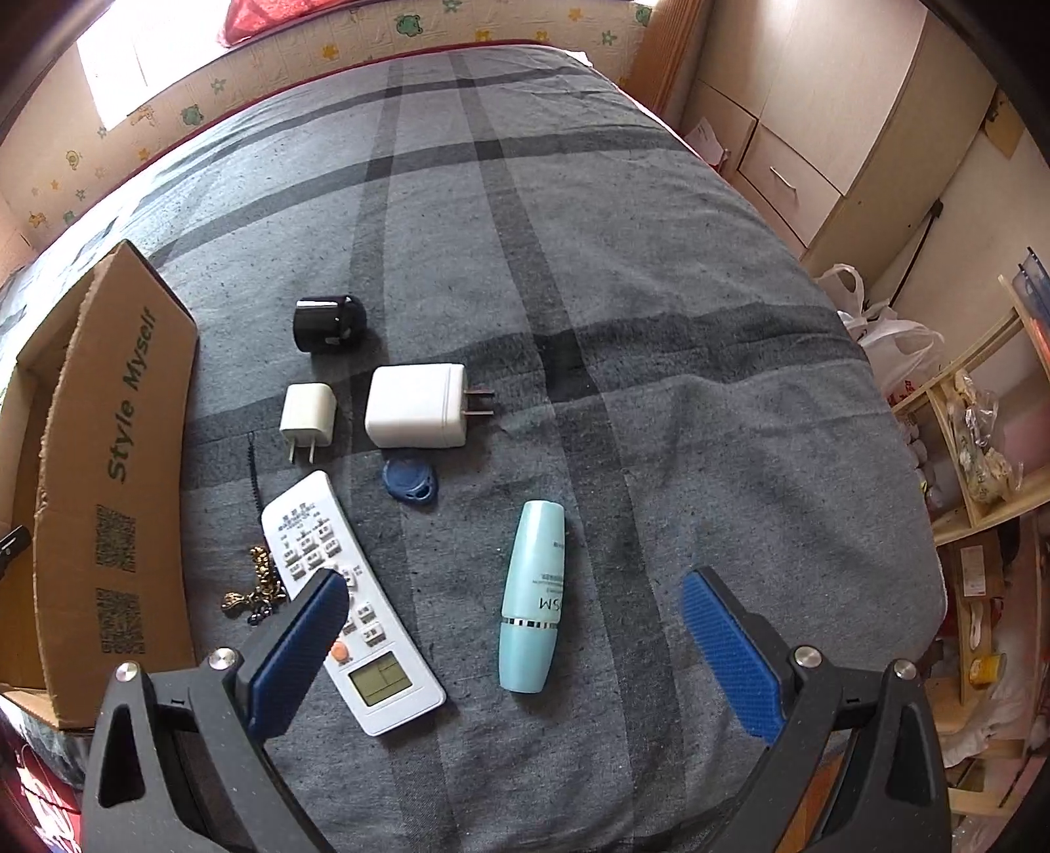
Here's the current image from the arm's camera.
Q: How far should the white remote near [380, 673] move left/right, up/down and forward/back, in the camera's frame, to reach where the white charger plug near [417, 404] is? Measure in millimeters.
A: 12 mm to the right, 124 mm up, 39 mm forward.
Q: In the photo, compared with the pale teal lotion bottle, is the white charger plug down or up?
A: Up.
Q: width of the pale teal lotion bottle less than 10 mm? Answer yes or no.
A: No.
